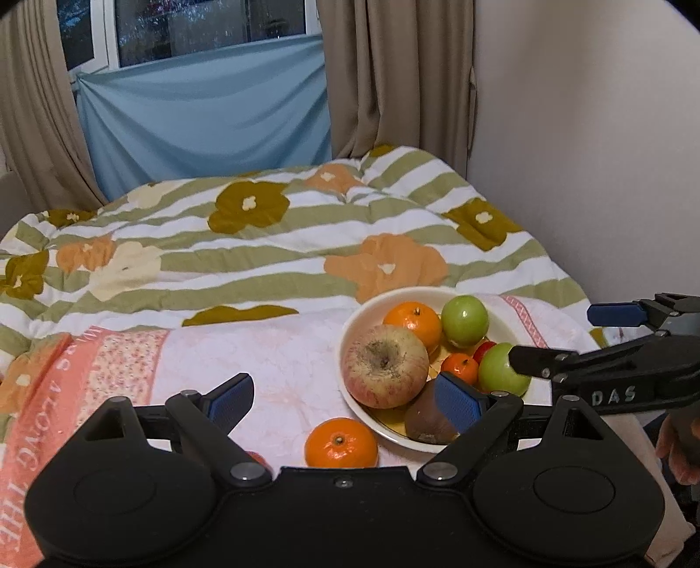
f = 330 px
Of the brown kiwi at (426, 419) and pixel (328, 342), the more distant from the viewpoint is pixel (328, 342).
The blue cloth at (201, 109) appears at a camera distance of 1.140 m.
The camera's distance to the floral striped quilt at (262, 244) is greater than its distance to the towel at (262, 354) by 0.459 m.
The distance from the camera to the large apple at (384, 366) is 0.254 m.
The distance between the camera and pixel (398, 186) comes out to 1.056 m.
Seen from the camera, pixel (405, 321) lies at a depth of 0.312 m.
The image puts pixel (278, 382) at a depth of 0.323 m.
Looking through the camera, pixel (269, 199) is about 0.900 m away.
